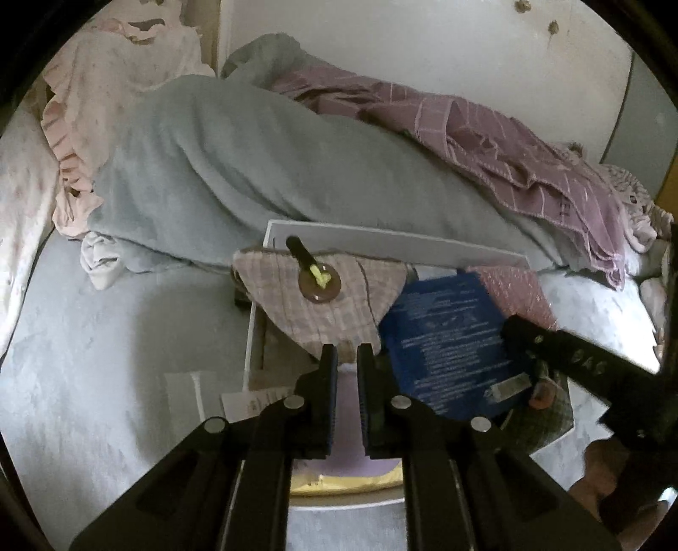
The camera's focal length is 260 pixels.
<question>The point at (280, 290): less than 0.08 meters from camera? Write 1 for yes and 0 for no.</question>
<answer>0</answer>
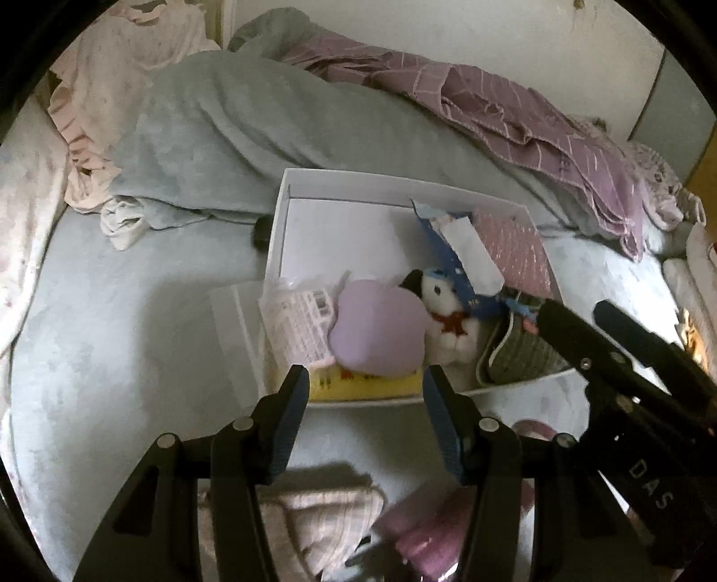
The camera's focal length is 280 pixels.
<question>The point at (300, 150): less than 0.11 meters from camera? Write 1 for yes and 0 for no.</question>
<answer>0</answer>
